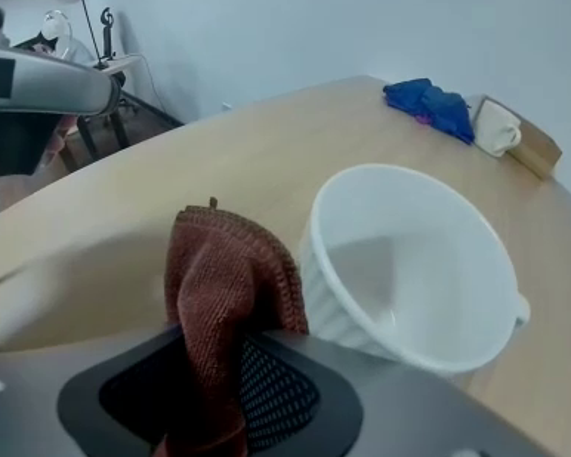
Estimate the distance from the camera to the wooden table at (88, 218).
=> Looks like 165 mm.
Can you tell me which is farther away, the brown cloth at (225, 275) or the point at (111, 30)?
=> It's the point at (111, 30).
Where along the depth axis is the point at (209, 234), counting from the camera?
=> It's roughly 88 mm from the lens.
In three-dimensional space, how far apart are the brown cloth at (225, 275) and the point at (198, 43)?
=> Roughly 1486 mm in a straight line.
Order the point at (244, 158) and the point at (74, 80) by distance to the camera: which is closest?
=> It looks like the point at (74, 80) is nearer.
